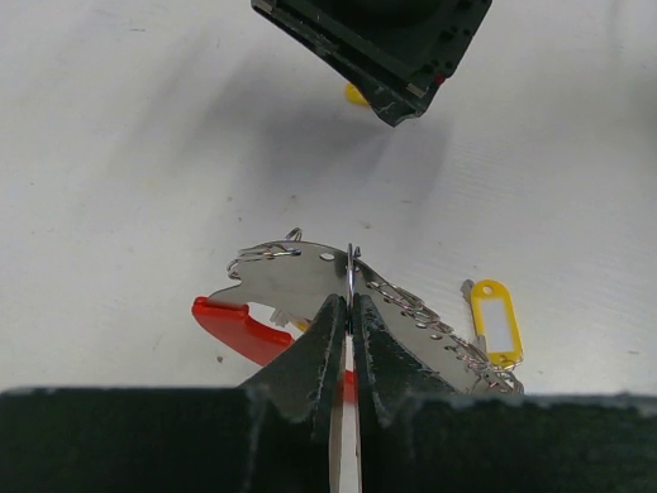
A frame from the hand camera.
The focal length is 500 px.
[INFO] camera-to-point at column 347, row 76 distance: 0.28 m
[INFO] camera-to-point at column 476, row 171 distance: 0.31 m
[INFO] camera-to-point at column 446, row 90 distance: 0.34 m
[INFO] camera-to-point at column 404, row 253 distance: 0.29 m
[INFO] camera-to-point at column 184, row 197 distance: 0.32 m
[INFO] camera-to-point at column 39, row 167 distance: 0.33 m
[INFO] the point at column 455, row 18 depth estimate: 0.23 m
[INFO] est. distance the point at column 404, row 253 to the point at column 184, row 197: 0.14 m
